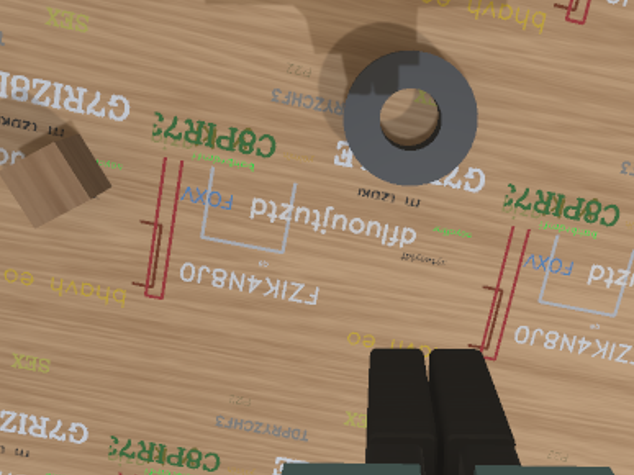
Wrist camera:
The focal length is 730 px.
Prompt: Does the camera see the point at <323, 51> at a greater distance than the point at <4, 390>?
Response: No.

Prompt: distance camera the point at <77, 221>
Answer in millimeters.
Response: 415

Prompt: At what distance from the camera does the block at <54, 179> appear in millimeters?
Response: 375

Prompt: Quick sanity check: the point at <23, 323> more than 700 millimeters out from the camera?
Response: No.

